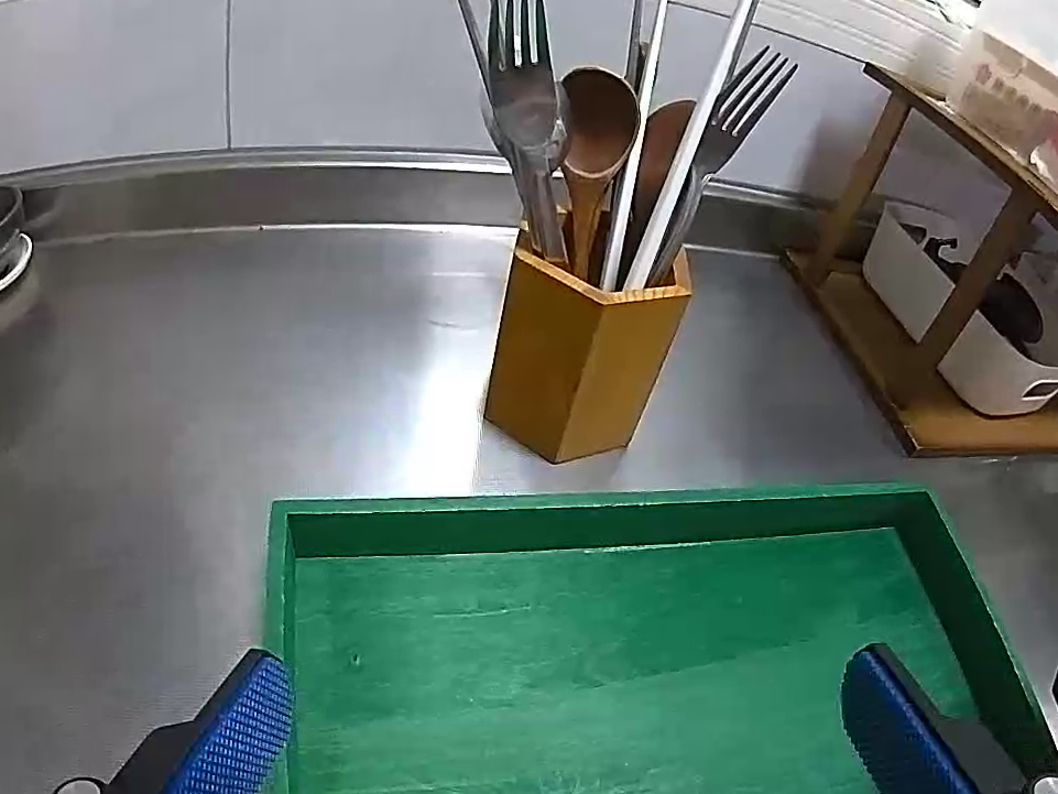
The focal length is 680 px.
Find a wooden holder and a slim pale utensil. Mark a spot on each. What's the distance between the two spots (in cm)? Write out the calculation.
Wooden holder: at (579, 357), depth ~ 28.6 cm
Slim pale utensil: at (732, 39), depth ~ 24.3 cm
Difference in the image plane ~ 15.1 cm
Depth difference = 28.6 - 24.3 = 4.3 cm
Distance = sqrt(difference in the image plane**2 + depth difference**2) = sqrt(15.1**2 + 4.3**2) = 15.7 cm
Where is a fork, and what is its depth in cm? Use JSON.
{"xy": [517, 49], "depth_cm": 23.0}
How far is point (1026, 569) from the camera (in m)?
0.367
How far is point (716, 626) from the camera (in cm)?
28.2
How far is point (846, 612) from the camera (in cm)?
30.2
